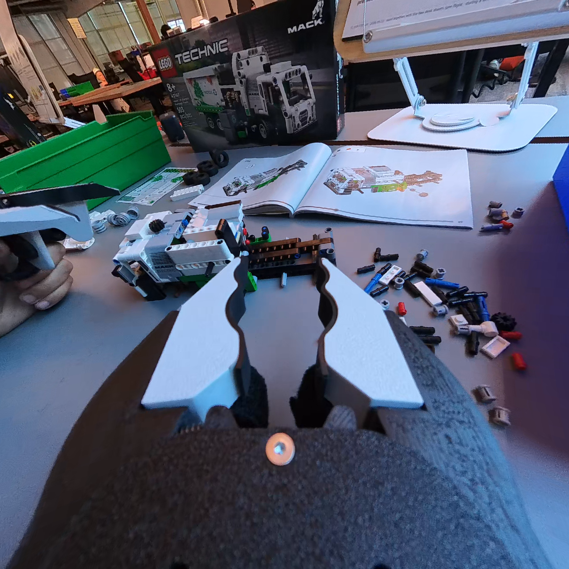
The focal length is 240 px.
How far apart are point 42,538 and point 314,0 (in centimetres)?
53.7

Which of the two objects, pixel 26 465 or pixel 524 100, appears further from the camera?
pixel 524 100

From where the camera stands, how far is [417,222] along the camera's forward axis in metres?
0.253

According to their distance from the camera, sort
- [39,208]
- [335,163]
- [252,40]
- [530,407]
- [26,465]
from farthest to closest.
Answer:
[252,40], [335,163], [39,208], [26,465], [530,407]

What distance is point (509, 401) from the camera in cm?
13.9

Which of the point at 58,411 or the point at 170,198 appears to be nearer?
the point at 58,411

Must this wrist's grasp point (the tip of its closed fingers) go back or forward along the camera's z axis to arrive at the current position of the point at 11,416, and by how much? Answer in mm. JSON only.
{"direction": "forward", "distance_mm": 50}

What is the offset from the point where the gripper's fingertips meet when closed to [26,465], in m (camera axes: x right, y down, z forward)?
(-0.186, 0.146, 0.020)

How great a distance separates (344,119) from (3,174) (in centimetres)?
73.0

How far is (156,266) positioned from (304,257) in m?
0.141

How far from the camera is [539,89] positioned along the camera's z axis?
1.287 m

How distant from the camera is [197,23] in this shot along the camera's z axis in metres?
4.185

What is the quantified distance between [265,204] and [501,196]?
26.2cm

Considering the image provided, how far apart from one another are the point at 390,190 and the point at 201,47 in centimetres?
43.0

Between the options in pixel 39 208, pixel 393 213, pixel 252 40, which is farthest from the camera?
pixel 252 40

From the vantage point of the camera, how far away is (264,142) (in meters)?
0.510

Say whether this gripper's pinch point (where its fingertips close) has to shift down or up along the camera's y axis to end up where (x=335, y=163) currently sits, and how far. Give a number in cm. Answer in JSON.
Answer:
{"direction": "up", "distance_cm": 16.6}

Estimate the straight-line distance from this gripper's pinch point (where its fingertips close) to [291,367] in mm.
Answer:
82

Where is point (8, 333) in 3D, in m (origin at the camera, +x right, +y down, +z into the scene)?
(-0.319, 0.057, 0.276)

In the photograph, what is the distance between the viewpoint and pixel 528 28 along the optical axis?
22.6 cm

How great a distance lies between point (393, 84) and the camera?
1092 millimetres

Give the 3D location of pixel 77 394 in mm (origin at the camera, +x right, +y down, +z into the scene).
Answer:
(-176, 94, 203)

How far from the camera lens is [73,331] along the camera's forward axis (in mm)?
257

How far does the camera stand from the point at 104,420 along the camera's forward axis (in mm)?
58

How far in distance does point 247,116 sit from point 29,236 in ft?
1.417

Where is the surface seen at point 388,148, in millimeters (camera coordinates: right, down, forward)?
(171, -222, 390)

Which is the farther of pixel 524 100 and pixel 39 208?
pixel 524 100
